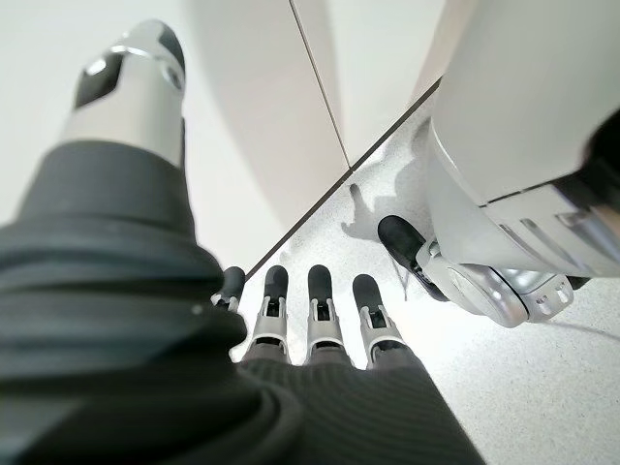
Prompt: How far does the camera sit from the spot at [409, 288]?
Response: ~61.2 cm.

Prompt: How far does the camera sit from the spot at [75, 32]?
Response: ~17.4 cm.

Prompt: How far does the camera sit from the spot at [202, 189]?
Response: ~34.1 cm.

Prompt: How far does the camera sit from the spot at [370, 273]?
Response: ~63.6 cm.

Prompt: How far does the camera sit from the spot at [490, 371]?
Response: ~55.0 cm.

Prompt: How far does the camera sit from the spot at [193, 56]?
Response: ~23.0 cm.

